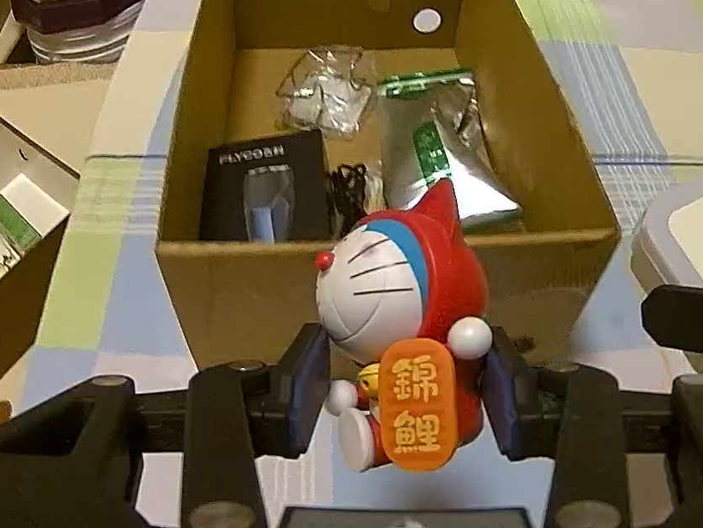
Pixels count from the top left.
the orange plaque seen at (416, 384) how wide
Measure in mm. Approximately 16 millimeters.
